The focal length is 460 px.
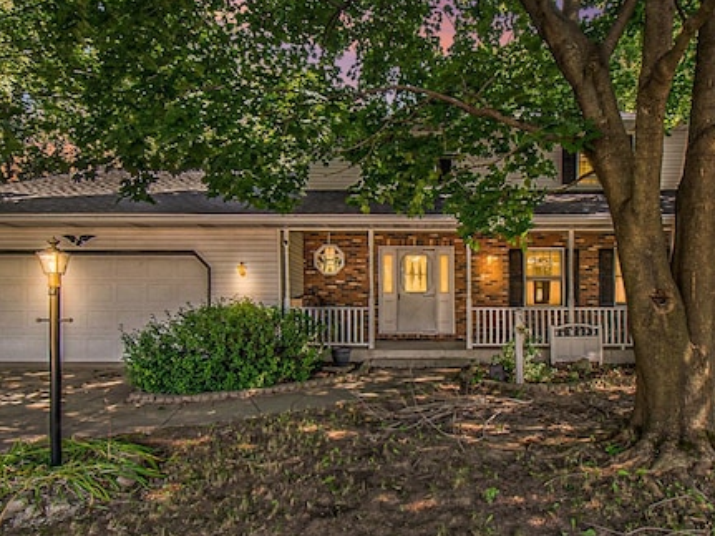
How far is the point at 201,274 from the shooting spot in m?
10.1

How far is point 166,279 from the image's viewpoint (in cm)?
1020

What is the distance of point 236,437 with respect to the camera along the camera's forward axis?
534 cm

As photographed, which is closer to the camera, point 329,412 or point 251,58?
point 329,412

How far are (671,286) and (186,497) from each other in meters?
4.46

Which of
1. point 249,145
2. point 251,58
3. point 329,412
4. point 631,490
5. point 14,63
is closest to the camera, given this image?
point 631,490

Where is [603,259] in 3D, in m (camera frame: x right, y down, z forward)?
(5.55, -0.18, 9.71)

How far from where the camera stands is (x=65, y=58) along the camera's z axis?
271 inches

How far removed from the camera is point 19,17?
9019 mm

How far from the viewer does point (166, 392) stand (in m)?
7.30

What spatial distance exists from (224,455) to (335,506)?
1.62 metres

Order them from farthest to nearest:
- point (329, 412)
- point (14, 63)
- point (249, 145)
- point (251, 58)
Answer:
point (14, 63) > point (251, 58) > point (329, 412) > point (249, 145)

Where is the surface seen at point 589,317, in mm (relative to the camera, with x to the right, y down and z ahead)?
(4656, 998, 8636)

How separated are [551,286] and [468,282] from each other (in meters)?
2.56

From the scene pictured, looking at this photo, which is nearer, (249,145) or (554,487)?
(554,487)

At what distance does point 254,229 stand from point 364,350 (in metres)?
3.36

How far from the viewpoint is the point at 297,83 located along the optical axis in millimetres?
5096

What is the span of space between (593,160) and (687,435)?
260cm

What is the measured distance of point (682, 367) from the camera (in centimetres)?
365

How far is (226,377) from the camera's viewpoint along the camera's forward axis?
7.45 metres

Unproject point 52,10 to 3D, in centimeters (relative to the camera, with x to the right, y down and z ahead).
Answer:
(-366, -314, 628)

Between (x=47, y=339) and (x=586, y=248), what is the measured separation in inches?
454

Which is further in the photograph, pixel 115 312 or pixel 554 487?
pixel 115 312
